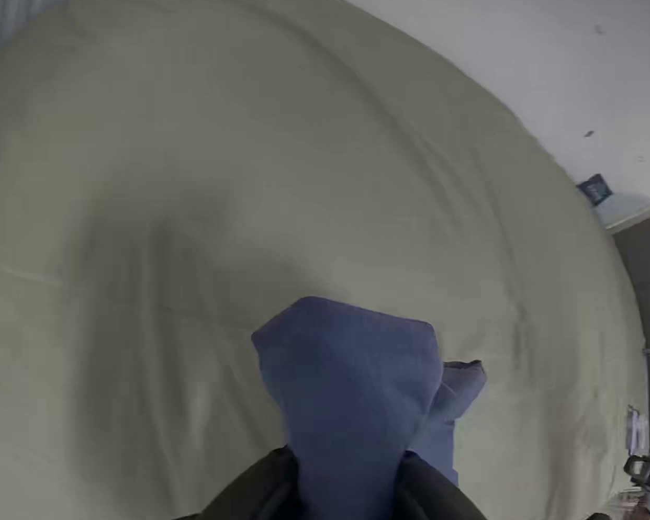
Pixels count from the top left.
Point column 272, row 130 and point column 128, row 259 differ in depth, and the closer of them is point column 128, row 259.
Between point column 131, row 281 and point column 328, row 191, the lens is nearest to point column 131, row 281.
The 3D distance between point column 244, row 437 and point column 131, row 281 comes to 12.9cm.
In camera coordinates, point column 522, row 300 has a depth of 34.7cm.
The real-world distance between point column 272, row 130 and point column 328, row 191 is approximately 8.8cm.
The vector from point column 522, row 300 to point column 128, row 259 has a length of 44.4cm.
